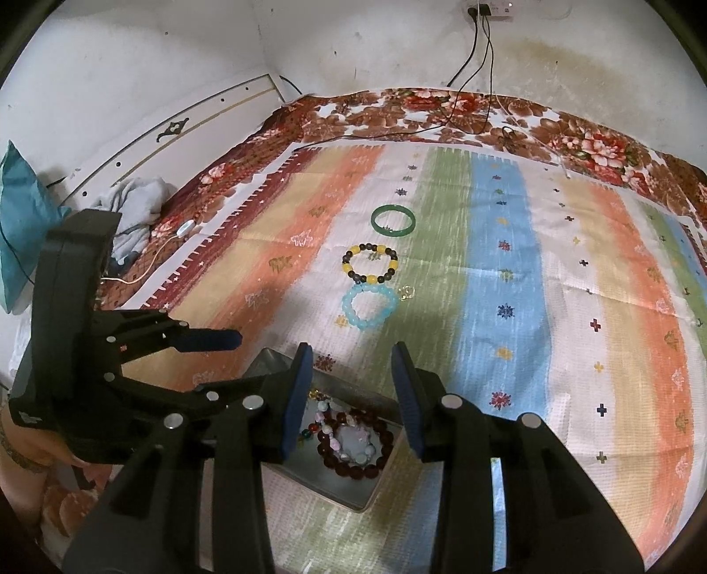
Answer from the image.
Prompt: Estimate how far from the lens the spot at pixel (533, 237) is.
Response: roughly 36.3 cm

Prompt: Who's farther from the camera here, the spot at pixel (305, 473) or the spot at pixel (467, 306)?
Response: the spot at pixel (467, 306)

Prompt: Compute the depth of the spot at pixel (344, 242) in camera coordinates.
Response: roughly 41.8 cm

